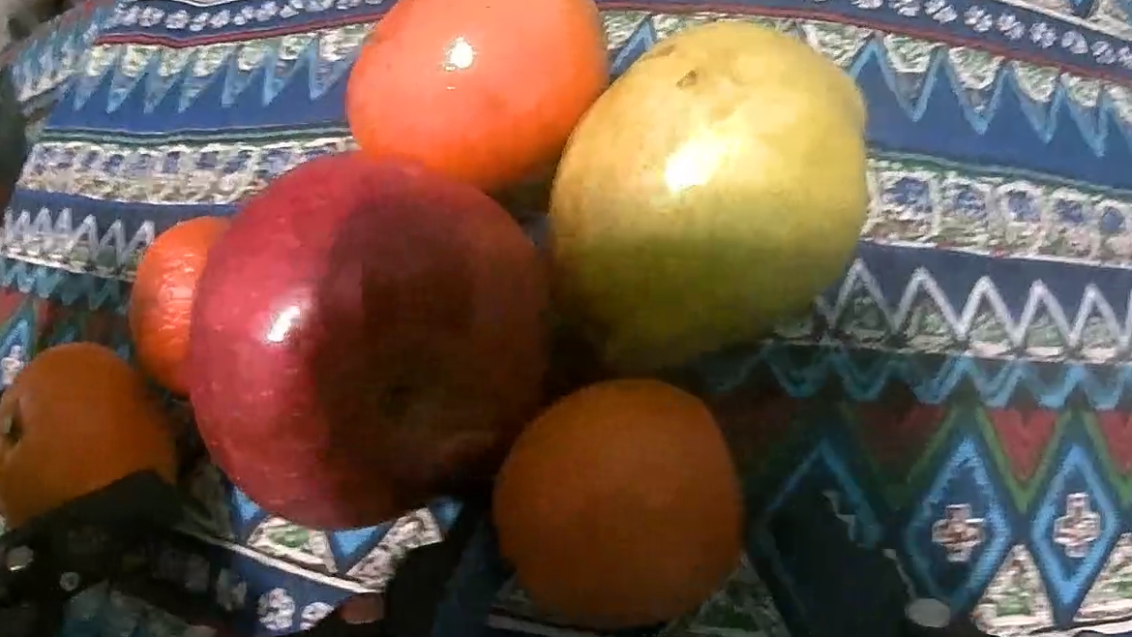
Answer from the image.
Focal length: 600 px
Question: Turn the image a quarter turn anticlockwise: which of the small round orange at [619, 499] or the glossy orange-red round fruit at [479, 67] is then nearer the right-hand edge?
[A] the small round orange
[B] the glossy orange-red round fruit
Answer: A

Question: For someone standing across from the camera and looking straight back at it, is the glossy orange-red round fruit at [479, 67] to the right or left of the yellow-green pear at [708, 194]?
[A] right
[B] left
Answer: A

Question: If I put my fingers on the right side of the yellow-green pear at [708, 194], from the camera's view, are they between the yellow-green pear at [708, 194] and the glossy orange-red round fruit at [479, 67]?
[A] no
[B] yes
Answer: A

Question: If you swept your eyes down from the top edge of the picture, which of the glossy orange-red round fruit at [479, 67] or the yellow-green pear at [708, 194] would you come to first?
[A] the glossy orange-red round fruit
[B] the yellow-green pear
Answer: A

